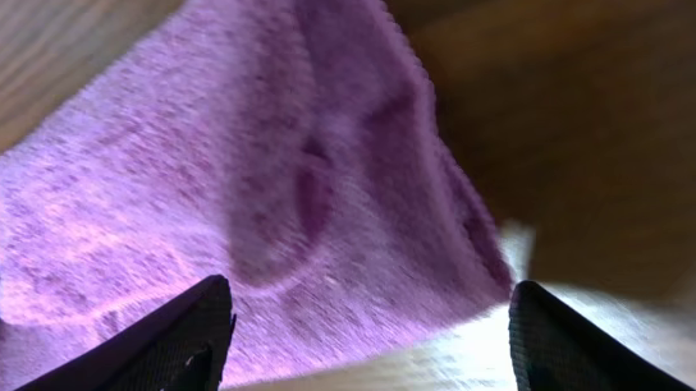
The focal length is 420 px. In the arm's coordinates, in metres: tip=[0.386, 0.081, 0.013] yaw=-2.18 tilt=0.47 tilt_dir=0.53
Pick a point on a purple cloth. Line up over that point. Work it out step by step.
Purple cloth: pixel (242, 160)
Where the gripper would land: (388, 285)
Offset right in the picture ~ -0.047 m
Offset up in the picture ~ 0.028 m
Picture right, in the arm's axes = (cos(yaw), sin(yaw)) = (cos(-2.18), sin(-2.18)) = (-0.572, -0.820)
Picture up, in the arm's axes = (-sin(yaw), cos(yaw)) = (0.820, -0.572)
Move = offset right * picture right + offset up * picture up = -0.047 * (-0.572, -0.820) + 0.028 * (0.820, -0.572) = (0.050, 0.023) m
Target = tip + move = (0.386, 0.081) + (0.050, 0.023) = (0.436, 0.104) m
Distance to move = sqrt(0.050**2 + 0.023**2) = 0.055 m
Lined up already (within 0.02 m)? 0.055 >= 0.02, so no
